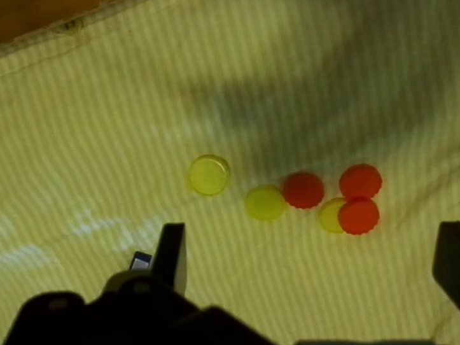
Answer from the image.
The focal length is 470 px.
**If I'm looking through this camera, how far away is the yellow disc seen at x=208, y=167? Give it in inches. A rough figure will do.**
14 in

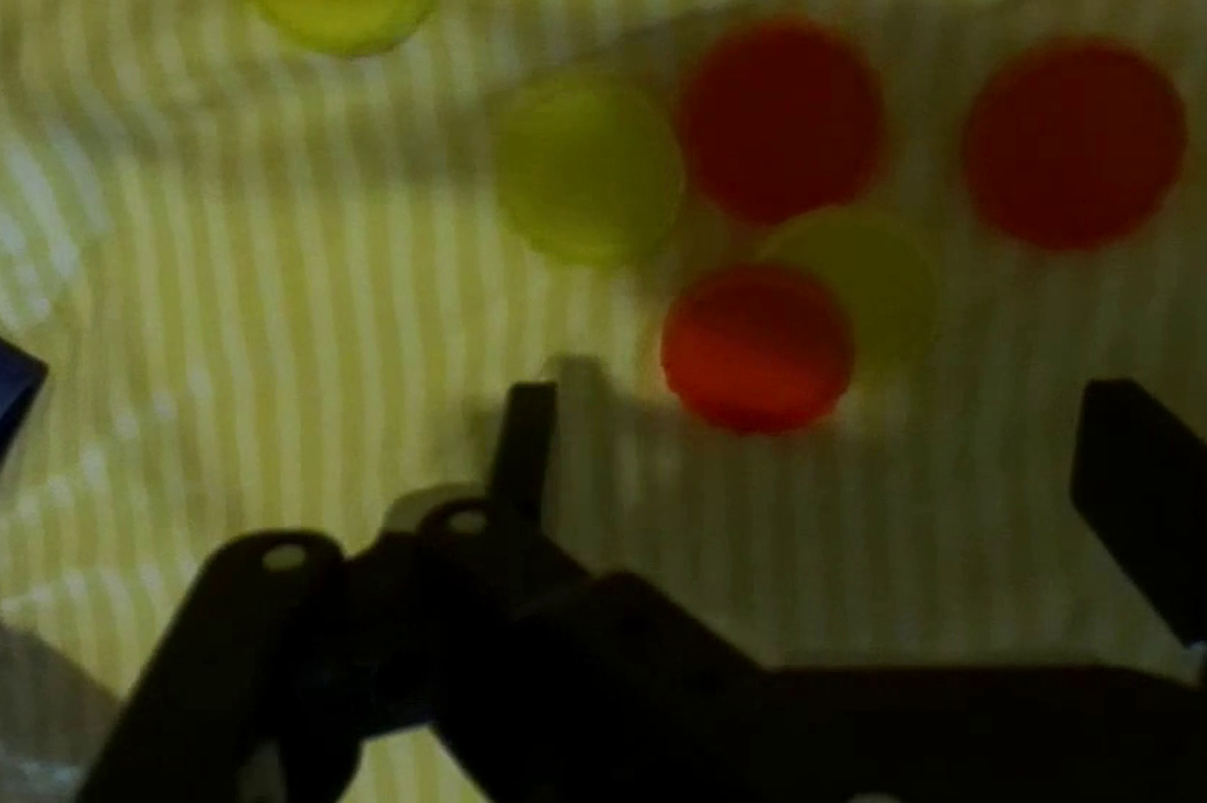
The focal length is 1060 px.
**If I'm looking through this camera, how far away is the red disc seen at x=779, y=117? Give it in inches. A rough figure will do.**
7 in

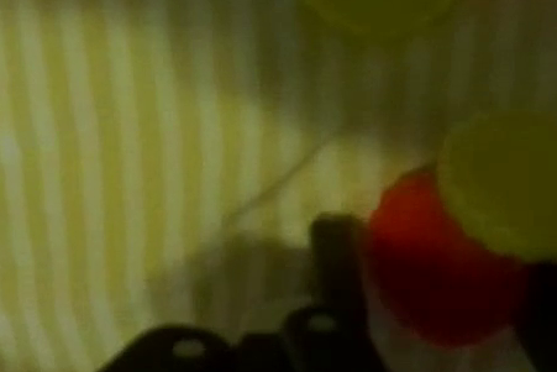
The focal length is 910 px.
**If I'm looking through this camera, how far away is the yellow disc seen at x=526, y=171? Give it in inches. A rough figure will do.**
6 in

